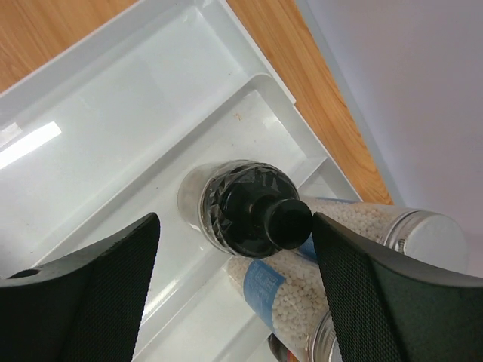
<question>How close are the fingertips to the knob at (253, 207), distance-wise? Report lengths in inches. Tell me briefly.</question>
<answer>0.4 inches.</answer>
<question>Is the tray at (113, 98) found on the right side of the jaws from the camera's view?</question>
<answer>No</answer>
